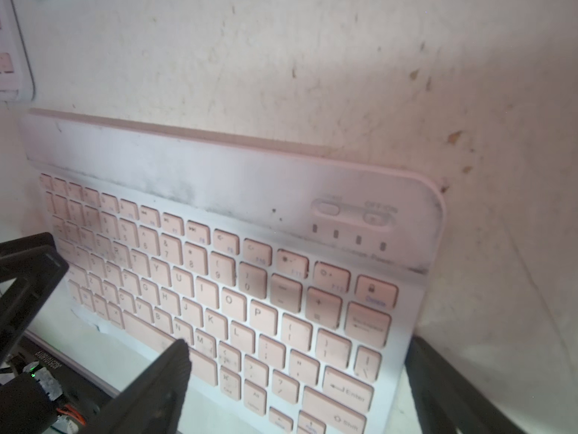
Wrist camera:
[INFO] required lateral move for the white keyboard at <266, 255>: Left
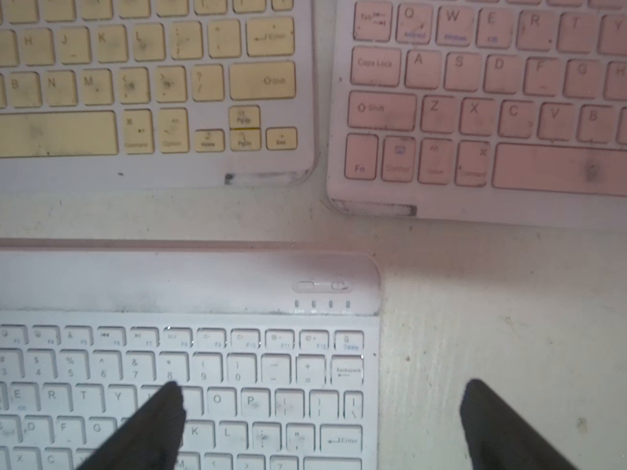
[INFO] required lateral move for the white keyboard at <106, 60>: Left
